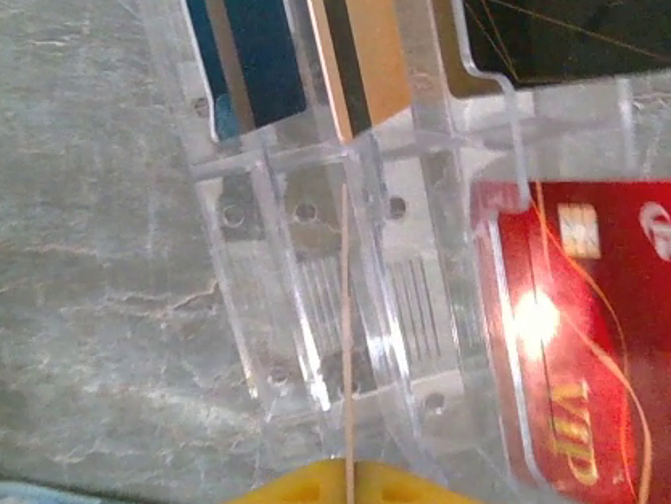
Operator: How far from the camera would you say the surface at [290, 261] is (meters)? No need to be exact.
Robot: 0.22 meters
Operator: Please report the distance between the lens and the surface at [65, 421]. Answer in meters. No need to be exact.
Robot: 0.23 meters
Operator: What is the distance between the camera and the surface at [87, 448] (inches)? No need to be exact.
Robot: 9 inches
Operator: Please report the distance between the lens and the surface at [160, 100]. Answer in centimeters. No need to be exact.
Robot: 20 centimeters
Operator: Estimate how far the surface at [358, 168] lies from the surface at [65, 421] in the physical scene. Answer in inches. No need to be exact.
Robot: 6 inches
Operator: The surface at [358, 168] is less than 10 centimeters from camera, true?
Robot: no
